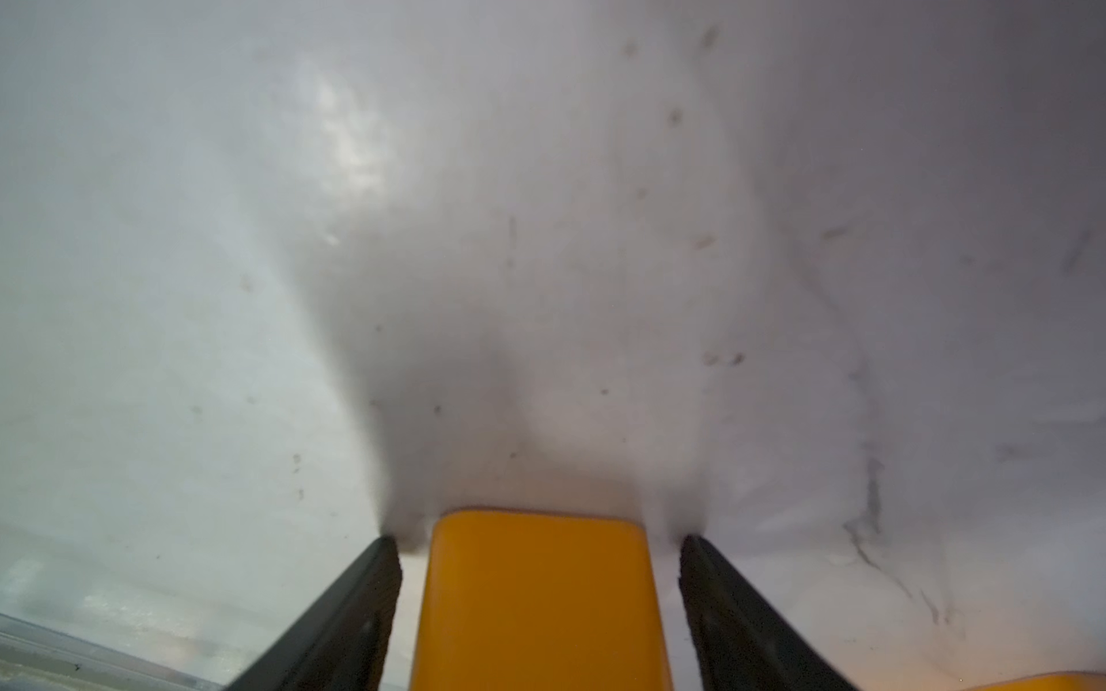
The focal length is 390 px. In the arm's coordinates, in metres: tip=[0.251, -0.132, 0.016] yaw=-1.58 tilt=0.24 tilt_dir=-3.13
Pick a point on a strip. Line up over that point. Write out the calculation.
Strip: pixel (539, 611)
Going straight down, the gripper lands at: (547, 550)
Error right in the picture ≈ -0.001 m
Error up in the picture ≈ 0.014 m (measured parallel to the ground, though from here the point appears below the landing spot)
Picture right, in the arm's axes = (cos(yaw), sin(yaw)) = (cos(-1.58), sin(-1.58)) = (-0.009, -1.000)
Picture up, in the arm's axes = (-sin(yaw), cos(yaw)) = (1.000, -0.009)
Move = error right · picture right + error up · picture up = -0.001 · (-0.009, -1.000) + 0.014 · (1.000, -0.009) = (0.014, 0.001) m
Target = tip + move = (0.251, -0.132) + (0.014, 0.001) = (0.265, -0.131) m
Length of the move = √(0.014² + 0.001²) = 0.014 m
Lined up already (within 0.02 m)? 0.014 < 0.02, so yes
